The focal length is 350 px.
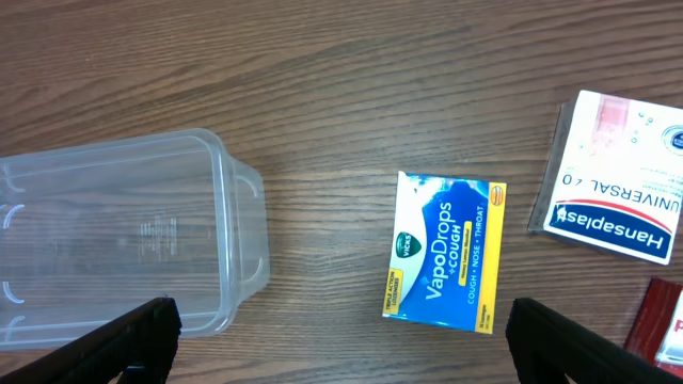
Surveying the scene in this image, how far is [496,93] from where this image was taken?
0.960ft

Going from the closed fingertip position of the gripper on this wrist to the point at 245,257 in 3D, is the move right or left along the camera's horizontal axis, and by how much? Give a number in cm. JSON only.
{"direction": "left", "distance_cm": 7.2}

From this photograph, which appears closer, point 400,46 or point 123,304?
point 400,46

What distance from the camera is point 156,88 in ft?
1.147

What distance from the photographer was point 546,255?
27.3 cm

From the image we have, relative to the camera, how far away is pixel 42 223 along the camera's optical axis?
356 millimetres

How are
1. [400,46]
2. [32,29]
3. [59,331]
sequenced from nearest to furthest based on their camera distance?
1. [59,331]
2. [400,46]
3. [32,29]

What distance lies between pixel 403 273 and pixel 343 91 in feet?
0.554

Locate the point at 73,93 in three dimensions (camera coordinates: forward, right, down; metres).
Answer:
(0.366, -0.284, -0.104)

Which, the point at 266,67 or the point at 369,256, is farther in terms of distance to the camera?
the point at 266,67

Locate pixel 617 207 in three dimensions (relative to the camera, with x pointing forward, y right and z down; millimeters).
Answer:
(235, 191, 12)

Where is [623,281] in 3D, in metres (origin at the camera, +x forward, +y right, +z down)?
(0.263, 0.219, 0.069)

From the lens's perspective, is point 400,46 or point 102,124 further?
point 102,124

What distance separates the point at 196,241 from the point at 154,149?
11.0 cm

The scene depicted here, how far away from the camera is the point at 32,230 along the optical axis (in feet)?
1.170

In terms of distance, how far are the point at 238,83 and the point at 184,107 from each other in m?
0.061

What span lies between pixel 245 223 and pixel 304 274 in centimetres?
7.1

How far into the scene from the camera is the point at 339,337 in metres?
0.294

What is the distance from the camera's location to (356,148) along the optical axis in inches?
12.14

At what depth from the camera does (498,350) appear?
273 millimetres

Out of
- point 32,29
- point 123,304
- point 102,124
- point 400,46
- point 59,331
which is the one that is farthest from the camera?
point 32,29

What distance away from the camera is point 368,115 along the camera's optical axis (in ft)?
1.015

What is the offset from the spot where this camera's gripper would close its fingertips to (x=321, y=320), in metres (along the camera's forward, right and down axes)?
(0.204, -0.014, 0.077)

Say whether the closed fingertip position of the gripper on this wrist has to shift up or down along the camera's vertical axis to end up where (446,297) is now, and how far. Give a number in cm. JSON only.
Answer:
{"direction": "down", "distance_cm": 4.4}

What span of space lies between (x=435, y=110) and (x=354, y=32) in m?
0.105

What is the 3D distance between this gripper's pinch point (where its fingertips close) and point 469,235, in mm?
189

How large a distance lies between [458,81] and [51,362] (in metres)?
0.310
